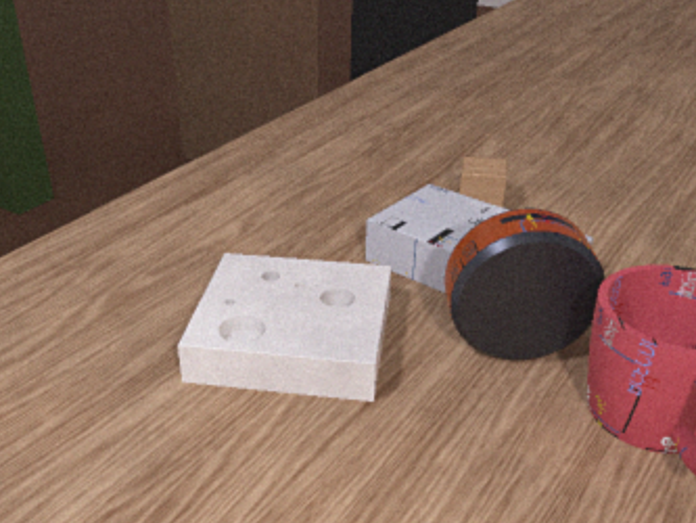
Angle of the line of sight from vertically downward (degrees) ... 60
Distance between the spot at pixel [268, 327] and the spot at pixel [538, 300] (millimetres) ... 150
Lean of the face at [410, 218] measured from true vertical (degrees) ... 90
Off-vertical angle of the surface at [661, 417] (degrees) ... 8
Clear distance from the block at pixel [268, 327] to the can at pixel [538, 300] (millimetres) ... 35
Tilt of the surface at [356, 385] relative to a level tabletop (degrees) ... 90
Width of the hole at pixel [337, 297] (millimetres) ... 21
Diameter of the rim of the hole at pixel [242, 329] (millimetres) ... 27
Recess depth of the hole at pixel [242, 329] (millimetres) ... 10
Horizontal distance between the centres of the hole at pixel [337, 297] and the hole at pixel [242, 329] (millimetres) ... 64
